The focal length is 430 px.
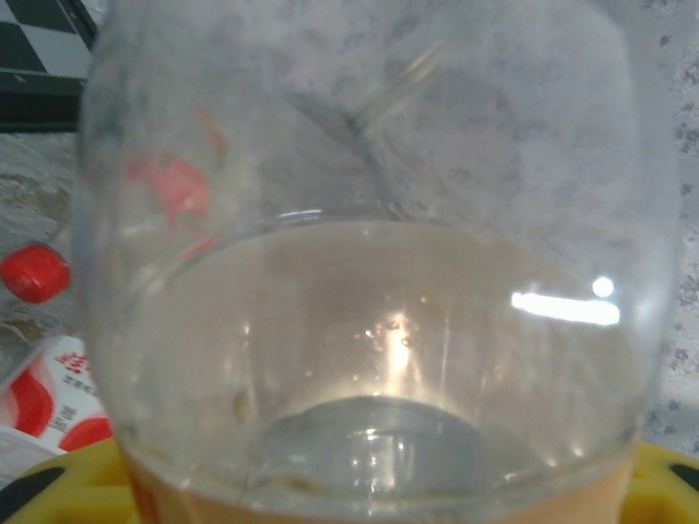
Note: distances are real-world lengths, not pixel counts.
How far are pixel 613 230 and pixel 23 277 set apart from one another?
0.606 m

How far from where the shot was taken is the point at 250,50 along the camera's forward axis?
0.534 m

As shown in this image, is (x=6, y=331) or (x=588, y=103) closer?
(x=6, y=331)

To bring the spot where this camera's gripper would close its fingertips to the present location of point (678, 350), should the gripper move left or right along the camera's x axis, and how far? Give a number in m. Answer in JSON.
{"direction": "right", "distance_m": 0.396}

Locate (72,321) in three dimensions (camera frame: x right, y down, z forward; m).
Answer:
(-0.178, 0.037, 0.267)

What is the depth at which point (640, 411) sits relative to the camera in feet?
1.771

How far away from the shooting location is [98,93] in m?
0.348

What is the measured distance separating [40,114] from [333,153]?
387mm

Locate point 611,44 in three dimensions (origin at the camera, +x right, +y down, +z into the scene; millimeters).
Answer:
(334, -285, 552)

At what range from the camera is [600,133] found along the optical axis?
1.847 feet

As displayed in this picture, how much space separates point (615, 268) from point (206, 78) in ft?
1.771

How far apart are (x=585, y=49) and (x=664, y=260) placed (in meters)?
0.296

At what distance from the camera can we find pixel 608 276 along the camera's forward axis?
537 millimetres

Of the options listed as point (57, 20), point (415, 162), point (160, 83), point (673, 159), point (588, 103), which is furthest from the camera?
point (415, 162)

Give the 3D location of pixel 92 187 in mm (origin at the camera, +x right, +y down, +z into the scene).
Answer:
(-194, -56, 314)

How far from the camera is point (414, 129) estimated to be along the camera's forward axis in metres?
0.725

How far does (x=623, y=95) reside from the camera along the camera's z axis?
1.794ft

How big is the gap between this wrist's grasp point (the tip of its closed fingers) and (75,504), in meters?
0.053

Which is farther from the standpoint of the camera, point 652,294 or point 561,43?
point 561,43

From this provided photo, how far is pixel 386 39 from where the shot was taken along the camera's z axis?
63.3 cm

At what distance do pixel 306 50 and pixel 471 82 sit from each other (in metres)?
0.261

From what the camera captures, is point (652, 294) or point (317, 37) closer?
point (652, 294)

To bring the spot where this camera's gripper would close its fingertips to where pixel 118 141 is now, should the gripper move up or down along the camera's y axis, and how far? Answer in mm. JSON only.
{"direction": "up", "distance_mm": 132}

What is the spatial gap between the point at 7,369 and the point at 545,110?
2.134 ft

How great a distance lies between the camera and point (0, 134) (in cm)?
28.7

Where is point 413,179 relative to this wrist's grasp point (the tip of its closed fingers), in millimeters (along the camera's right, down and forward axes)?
(97, -174, 627)

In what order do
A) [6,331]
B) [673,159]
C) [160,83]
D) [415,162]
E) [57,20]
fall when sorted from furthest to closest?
[415,162]
[673,159]
[160,83]
[57,20]
[6,331]
